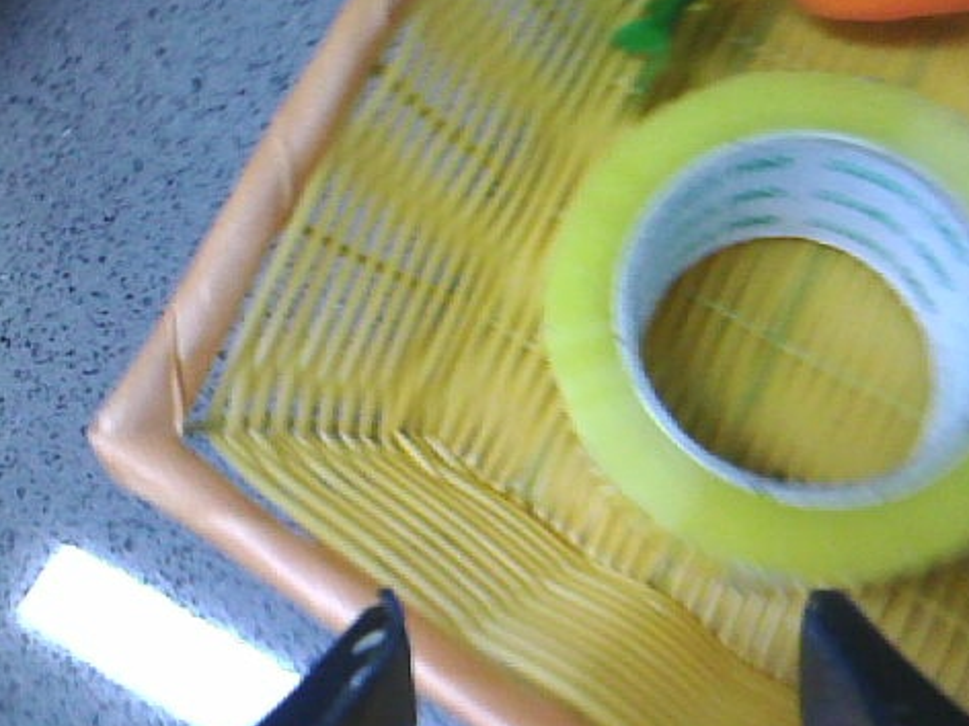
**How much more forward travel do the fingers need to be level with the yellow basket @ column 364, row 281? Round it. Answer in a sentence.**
The fingertips would draw even with the yellow basket @ column 364, row 281 after a forward move of 5 inches.

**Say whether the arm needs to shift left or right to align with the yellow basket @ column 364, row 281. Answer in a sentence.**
To line up with the yellow basket @ column 364, row 281, the gripper must shift left.

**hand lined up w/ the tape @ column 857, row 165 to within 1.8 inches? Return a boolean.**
false

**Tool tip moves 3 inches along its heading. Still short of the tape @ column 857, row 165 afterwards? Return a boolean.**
true

